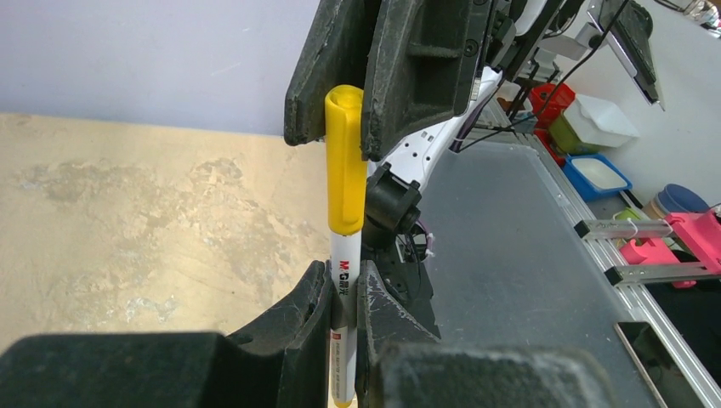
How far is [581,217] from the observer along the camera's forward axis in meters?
0.82

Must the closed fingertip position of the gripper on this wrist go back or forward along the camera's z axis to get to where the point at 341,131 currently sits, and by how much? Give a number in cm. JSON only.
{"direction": "back", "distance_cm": 5.4}

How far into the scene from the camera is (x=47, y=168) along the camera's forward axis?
53.6 cm

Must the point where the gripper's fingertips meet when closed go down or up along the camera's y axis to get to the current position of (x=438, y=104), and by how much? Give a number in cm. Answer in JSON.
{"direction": "up", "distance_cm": 6.3}

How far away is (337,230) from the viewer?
0.11 m

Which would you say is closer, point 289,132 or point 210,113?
point 289,132

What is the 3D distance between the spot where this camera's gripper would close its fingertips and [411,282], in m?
0.44

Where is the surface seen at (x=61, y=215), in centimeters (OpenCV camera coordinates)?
(-41.6, 1.0, 49.5)

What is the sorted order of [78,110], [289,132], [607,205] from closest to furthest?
[289,132], [78,110], [607,205]

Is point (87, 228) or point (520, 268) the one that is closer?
point (87, 228)

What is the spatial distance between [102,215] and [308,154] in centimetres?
34.9

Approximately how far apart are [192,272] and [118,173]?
0.22 m

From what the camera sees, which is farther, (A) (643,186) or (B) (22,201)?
(A) (643,186)

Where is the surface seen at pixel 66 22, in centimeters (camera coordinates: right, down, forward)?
(-44.7, -27.7, 54.2)

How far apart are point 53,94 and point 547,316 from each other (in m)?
0.91

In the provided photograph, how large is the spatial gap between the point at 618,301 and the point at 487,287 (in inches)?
11.05

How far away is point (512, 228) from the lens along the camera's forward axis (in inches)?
28.76

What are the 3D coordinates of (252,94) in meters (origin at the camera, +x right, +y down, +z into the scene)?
(-0.212, -0.213, 0.688)

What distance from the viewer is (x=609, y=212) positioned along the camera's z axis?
7.828 feet

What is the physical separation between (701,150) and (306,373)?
2.96 metres

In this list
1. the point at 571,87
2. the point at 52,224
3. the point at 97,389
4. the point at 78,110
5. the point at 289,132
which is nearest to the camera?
the point at 97,389

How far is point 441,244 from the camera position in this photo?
650 mm

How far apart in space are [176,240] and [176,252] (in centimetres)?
2.0

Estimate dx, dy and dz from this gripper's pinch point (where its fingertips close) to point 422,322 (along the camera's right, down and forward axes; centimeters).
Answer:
(8.9, 14.2, 38.1)

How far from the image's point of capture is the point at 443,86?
0.14 metres

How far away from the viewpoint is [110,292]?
447 mm

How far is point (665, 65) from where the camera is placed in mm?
2337
